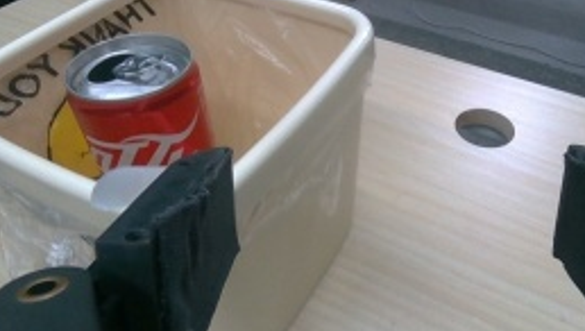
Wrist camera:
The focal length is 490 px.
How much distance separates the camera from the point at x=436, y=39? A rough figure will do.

I'd estimate 160 centimeters.

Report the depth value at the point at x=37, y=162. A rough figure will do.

Maybe 19 centimeters.

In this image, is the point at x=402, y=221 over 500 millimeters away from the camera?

No

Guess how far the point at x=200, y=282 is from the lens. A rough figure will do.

Approximately 8 centimeters.

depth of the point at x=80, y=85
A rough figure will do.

Its depth is about 22 centimeters.

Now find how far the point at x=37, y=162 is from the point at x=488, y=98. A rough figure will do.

approx 36 centimeters

